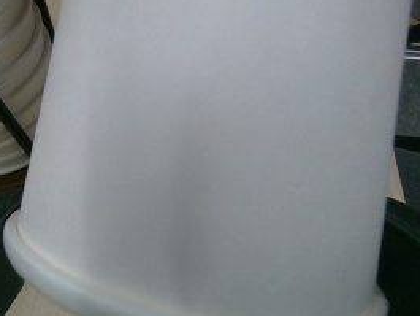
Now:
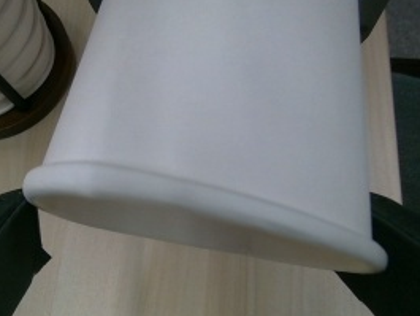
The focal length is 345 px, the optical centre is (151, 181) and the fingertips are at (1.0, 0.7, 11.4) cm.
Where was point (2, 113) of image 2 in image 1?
[18, 169]
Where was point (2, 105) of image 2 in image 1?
[20, 161]
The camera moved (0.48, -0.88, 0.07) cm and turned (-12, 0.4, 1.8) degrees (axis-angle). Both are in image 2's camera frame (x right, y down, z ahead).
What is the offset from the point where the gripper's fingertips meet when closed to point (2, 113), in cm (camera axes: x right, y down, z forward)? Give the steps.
Same point in image 1: (18, 169)
Lens distortion: small
Corrected for the turn = (18, 169) rotated by (12, -0.4, -1.8) degrees = (10, 99)
Shift in y = 99 − 113 = -14 px
Pixels from centre = 99 − 181 = -82 px
Depth = (focal length × move down − pixels from centre × move ahead) ÷ shift = (345 × (-0.88) − (-82) × 0.07) ÷ (-14) = (-303.6 − (-5.74)) ÷ (-14) = -297.86 ÷ (-14) = 21.3 cm
Right of the camera = (x − centre x) × depth ÷ focal length = (2 − 151) × 21.3 ÷ 345 = -9.2 cm
Down from the camera = (y − centre y) × depth ÷ focal length = (113 − 181) × 21.3 ÷ 345 = -4.2 cm
Offset = (right, down, depth) − fingertips = (-9.2, -4.2, 21.3) − (1.0, 0.7, 11.4) = (-10.2, -4.9, 9.9) cm
If I closed now, would that point be between the fingertips? no
